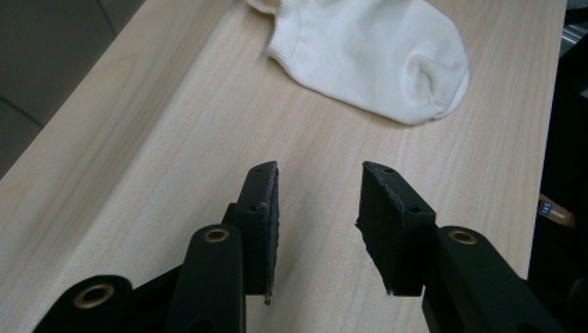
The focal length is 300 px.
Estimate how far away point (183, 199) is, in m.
0.14
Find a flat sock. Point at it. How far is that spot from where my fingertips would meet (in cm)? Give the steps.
Where the fingertips would meet: at (319, 186), depth ≈ 11.4 cm
Flat sock: at (375, 56), depth ≈ 17.9 cm
Ahead = object depth - fingertip depth = 17.9 - 11.4 = 6.5 cm
Right of the fingertips ≈ 3.9 cm
Down from the fingertips ≈ -7.4 cm
Straight-line distance = sqrt(ahead^2 + right^2 + down^2) = sqrt(6.5^2 + 3.9^2 + (-7.4)^2) = 10.6 cm
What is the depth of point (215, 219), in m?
0.14
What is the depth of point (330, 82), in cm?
17.2
